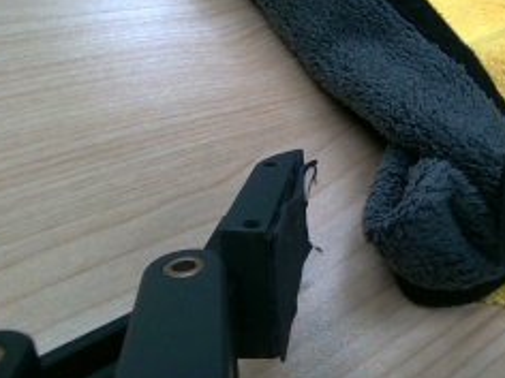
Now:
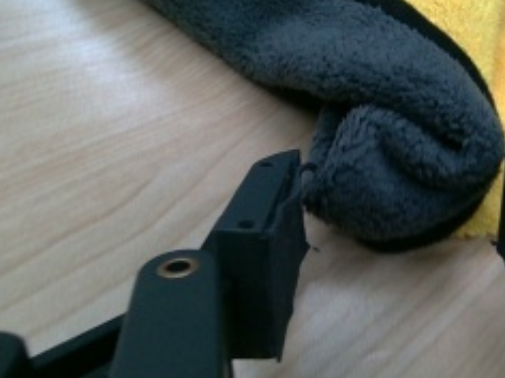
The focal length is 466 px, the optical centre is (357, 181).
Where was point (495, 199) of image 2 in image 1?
out of view
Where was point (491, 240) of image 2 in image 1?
out of view
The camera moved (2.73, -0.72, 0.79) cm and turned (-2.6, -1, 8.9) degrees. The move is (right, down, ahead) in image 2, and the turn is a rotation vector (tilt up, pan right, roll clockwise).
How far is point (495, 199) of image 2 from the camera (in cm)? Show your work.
Same point in image 1: out of view, so can't triangulate
Depth by eye ≈ 10.6 cm
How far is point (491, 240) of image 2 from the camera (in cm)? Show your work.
Same point in image 1: out of view, so can't triangulate
Depth by eye ≈ 11.8 cm
